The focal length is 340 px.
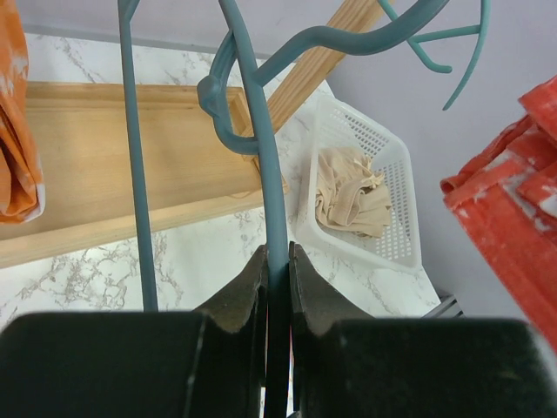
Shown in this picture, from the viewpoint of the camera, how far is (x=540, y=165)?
0.711 feet

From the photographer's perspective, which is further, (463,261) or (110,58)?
(463,261)

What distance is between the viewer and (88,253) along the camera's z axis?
457 mm

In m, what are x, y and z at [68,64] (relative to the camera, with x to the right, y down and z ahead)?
(-0.357, -0.243, 0.559)

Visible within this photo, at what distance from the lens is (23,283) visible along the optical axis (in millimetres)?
406

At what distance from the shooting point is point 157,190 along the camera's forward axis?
541 millimetres

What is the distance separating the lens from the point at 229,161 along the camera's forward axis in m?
0.640

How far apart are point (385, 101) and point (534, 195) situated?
732 mm

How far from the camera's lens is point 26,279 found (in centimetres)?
40.9

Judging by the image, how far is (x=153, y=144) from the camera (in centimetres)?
57.2

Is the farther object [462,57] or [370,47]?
[462,57]

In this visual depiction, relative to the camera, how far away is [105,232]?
0.440 meters

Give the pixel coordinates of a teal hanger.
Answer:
(265, 149)

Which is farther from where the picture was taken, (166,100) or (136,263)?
(166,100)

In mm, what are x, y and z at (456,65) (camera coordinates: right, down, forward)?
(378, -316, 737)

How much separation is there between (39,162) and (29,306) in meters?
0.233

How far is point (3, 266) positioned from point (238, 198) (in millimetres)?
315

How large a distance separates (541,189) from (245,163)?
51.4 cm
